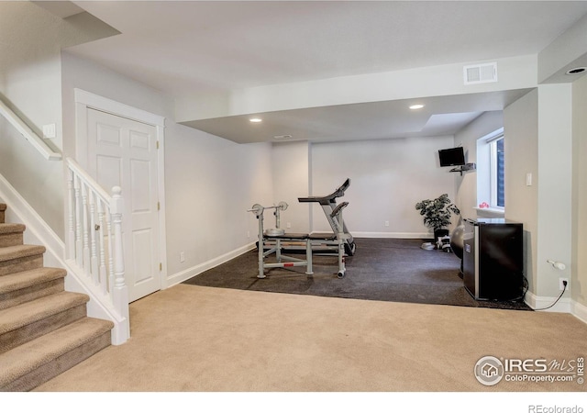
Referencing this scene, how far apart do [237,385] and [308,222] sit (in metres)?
5.27

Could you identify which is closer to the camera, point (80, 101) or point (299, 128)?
point (80, 101)

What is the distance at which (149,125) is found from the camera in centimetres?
336

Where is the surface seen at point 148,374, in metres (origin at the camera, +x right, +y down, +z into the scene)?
(-0.89, 1.04, 1.82)

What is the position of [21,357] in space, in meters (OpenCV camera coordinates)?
(-1.58, 0.88, 1.72)

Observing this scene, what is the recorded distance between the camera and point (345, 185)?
4594 millimetres

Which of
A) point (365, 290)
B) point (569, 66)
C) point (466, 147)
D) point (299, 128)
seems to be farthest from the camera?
point (466, 147)

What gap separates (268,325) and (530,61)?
330cm

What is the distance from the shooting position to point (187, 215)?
3.99 metres

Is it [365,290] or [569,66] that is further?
[365,290]

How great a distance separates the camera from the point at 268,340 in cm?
227

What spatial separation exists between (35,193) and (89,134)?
0.66 m

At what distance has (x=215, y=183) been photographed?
4.65 m

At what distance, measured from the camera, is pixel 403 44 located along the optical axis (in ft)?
7.94

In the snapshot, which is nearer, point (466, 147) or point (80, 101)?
point (80, 101)

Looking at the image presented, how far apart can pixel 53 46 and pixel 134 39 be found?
2.55 feet

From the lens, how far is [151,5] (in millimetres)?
1814

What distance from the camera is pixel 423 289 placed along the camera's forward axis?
338cm

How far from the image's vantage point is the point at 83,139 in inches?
102

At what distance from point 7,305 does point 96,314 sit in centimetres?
53

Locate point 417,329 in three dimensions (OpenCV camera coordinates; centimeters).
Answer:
(100, 100, 239)

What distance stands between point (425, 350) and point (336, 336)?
634 mm

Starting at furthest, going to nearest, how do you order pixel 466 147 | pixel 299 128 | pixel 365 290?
pixel 466 147
pixel 299 128
pixel 365 290
